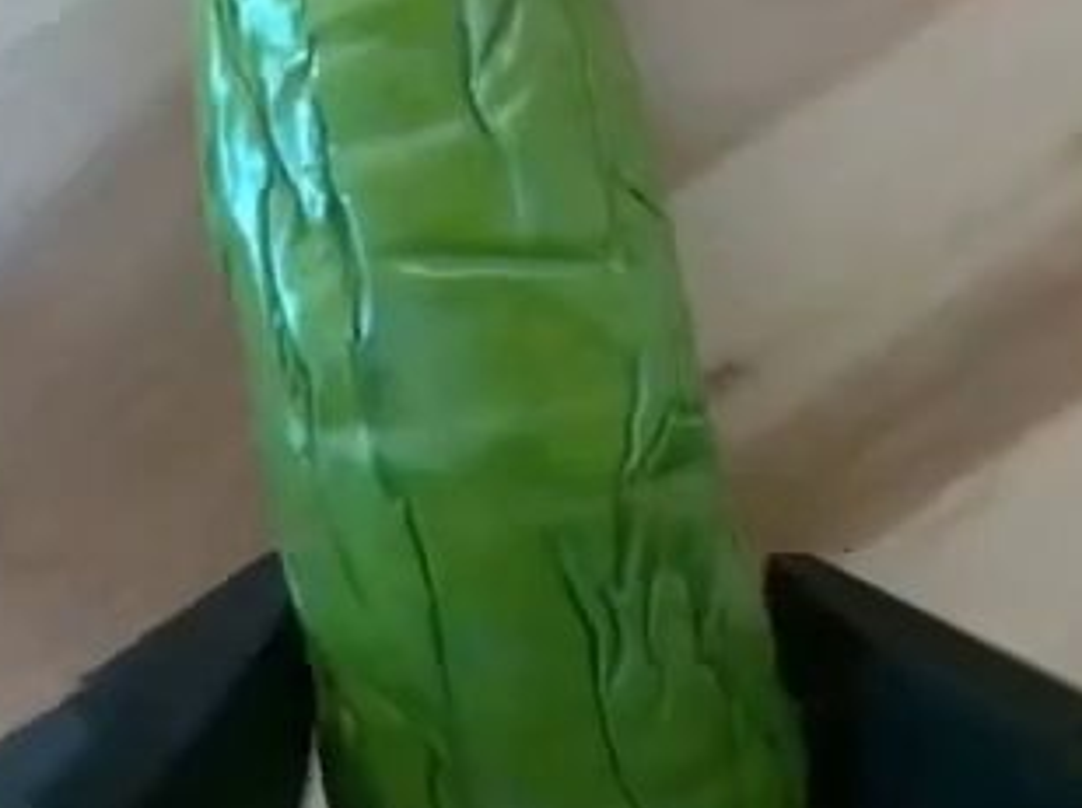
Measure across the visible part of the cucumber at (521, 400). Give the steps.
Real span ≈ 3.4 cm
Endpoints: (263, 454), (695, 365)
Span in pixels = √((695 - 263)² + (454 - 365)²) = 441 px
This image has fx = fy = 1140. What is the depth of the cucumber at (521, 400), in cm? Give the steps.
Distance = focal length × real span / span in pixels = 1140 × 3.4 / 441 = 8.8 cm
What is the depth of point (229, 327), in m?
0.107
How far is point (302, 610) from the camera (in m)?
0.087
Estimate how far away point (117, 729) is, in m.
0.069
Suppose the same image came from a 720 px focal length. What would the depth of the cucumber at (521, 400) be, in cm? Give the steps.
Distance = focal length × real span / span in pixels = 720 × 3.4 / 441 = 5.6 cm
